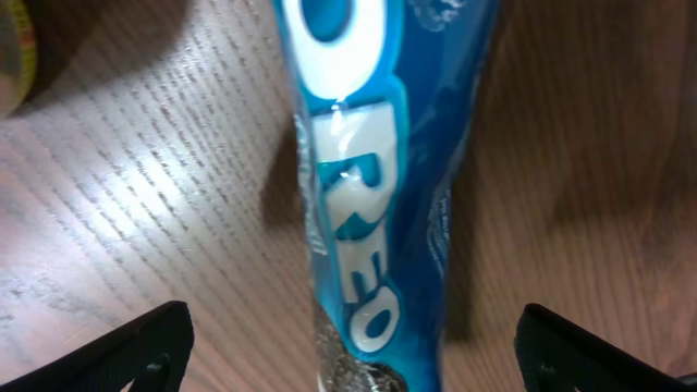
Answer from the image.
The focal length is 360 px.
Prompt: Please find the distance between the Oreo packet and the gripper's fingertips. Roughly is fine. Tell me briefly.
Response: The separation between the fingertips and the Oreo packet measures 0.07 meters.

